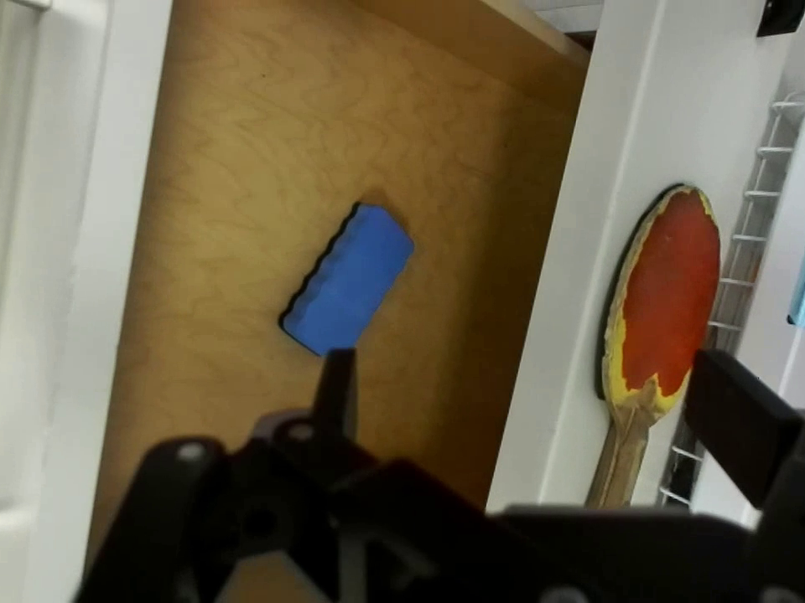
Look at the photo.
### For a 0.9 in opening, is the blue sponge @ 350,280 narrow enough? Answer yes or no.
No

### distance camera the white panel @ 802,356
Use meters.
Depth: 0.432 m.

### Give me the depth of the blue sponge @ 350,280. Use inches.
Somewhere near 16.4 in.

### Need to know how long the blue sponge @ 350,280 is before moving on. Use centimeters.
11.0 cm or so.

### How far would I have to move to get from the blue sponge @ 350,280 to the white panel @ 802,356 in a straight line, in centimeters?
~32.1 cm

